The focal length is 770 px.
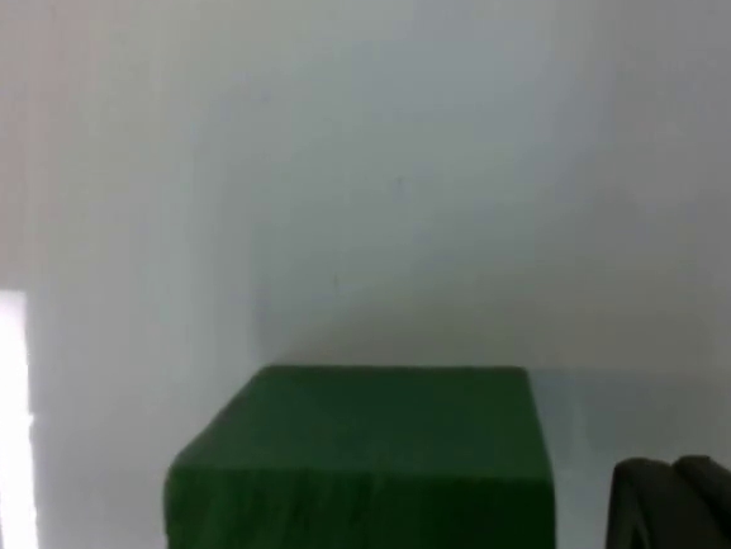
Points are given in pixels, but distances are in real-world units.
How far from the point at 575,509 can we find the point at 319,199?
0.242ft

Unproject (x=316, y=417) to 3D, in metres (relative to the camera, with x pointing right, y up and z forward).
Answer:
(-0.007, -0.021, 0.112)

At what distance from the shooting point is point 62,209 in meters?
0.150

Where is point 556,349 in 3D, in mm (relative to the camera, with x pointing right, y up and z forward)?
(34, -13, 138)

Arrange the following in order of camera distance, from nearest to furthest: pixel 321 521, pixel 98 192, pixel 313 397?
pixel 321 521 → pixel 313 397 → pixel 98 192

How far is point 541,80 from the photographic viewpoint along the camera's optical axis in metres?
0.133

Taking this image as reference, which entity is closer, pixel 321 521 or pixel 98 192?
pixel 321 521

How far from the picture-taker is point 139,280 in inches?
5.87

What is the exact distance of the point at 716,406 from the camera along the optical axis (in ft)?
0.442

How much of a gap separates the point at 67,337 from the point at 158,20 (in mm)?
63

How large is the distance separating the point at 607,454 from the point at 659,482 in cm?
3.3

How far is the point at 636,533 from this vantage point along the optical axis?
0.341 feet

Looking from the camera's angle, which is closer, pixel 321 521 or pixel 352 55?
pixel 321 521

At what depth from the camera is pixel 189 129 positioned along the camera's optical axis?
144mm

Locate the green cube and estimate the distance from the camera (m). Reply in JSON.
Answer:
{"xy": [361, 481], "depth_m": 0.093}

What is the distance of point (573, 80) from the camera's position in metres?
0.132

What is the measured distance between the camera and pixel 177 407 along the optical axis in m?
0.151

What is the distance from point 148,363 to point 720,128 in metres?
0.111
